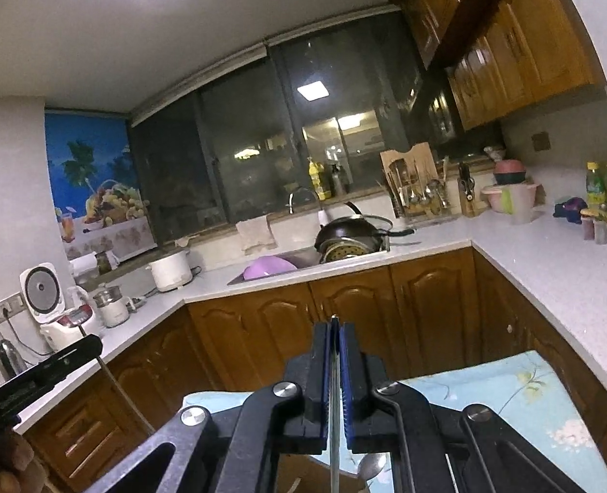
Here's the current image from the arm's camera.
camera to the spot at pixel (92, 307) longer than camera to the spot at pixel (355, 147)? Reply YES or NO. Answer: NO
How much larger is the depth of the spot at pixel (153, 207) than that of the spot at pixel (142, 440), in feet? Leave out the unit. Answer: 4.3
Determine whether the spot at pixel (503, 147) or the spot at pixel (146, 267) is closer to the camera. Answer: spot at pixel (503, 147)
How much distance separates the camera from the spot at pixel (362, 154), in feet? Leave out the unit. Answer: 5.7
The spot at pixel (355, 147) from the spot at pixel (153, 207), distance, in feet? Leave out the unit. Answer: 5.4
